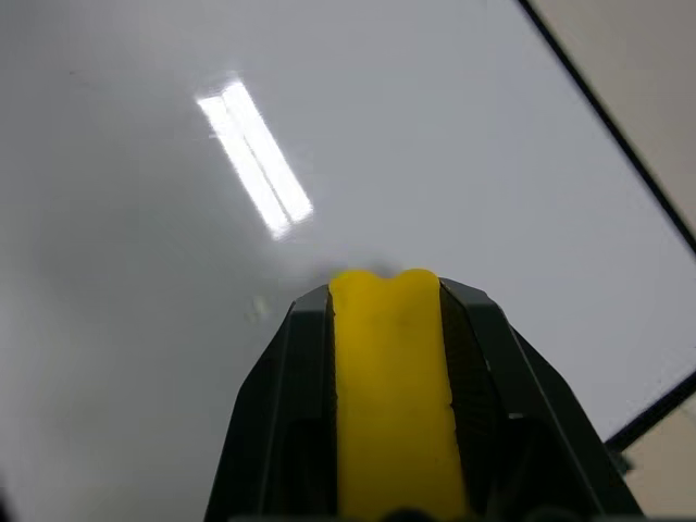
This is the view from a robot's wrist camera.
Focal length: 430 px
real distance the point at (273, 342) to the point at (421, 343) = 0.03 m
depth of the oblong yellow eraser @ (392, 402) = 0.08 m
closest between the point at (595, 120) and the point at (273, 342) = the point at (273, 342)
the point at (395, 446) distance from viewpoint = 0.07 m
